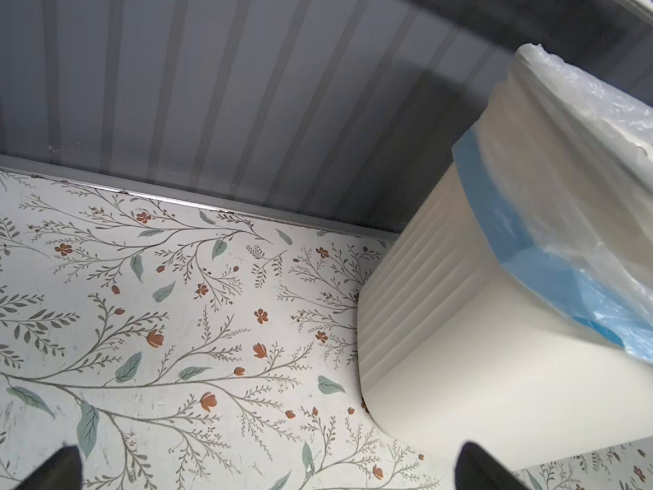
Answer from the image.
Q: Estimate the camera's range to the spot at pixel (610, 309). Report lengths in centimeters. Format: JSON
A: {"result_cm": 21.5}
Q: distance camera the spot at pixel (75, 224)
Report lengths in centimeters. Format: JSON
A: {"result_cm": 36.1}
Q: How far is the spot at pixel (596, 26) from where the picture was taken, in centimeters? Format: JSON
A: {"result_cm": 48.4}
